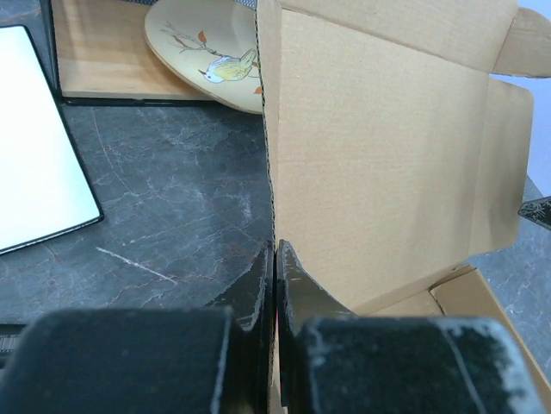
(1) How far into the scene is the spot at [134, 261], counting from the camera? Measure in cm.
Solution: 26.7 cm
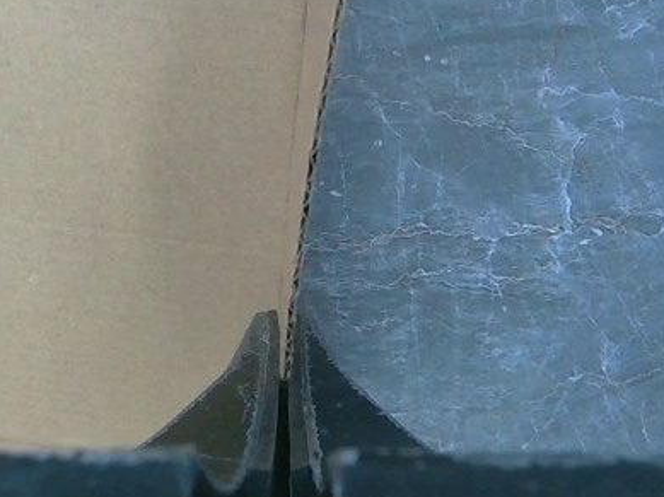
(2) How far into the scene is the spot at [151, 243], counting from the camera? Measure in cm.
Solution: 23.5 cm
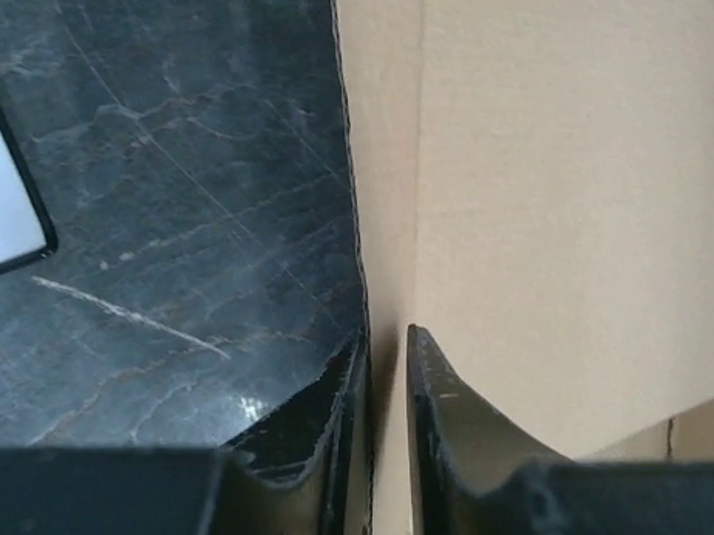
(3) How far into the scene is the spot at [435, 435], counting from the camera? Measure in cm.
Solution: 8.4 cm
